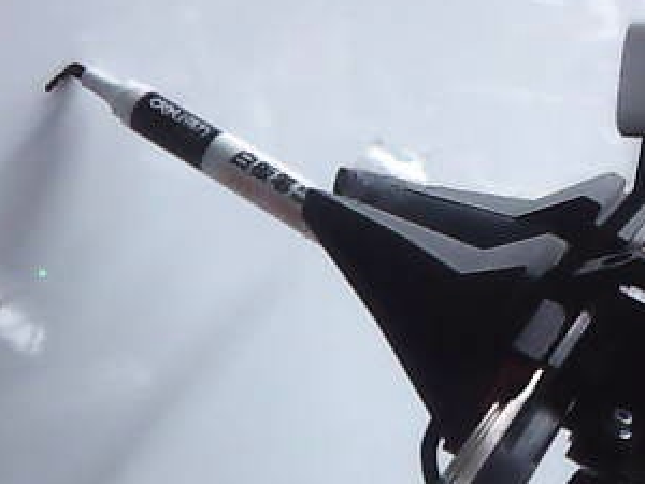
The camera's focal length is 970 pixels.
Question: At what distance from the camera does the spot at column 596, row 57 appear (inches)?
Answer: 20.3 inches.

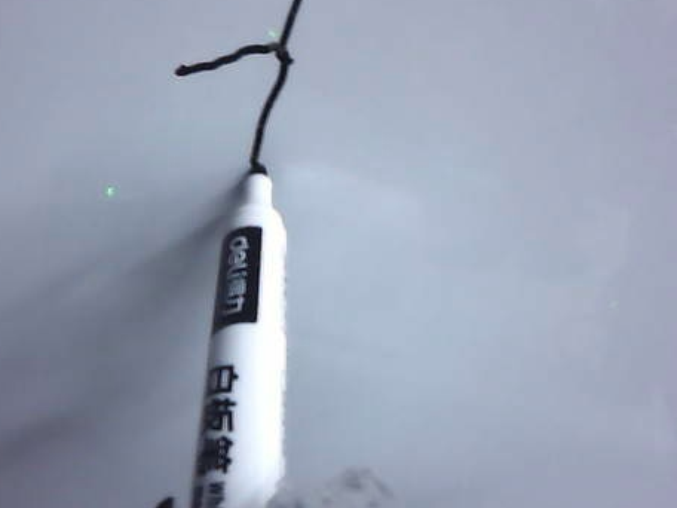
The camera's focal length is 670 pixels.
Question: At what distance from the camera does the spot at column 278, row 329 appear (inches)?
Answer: 5.1 inches.

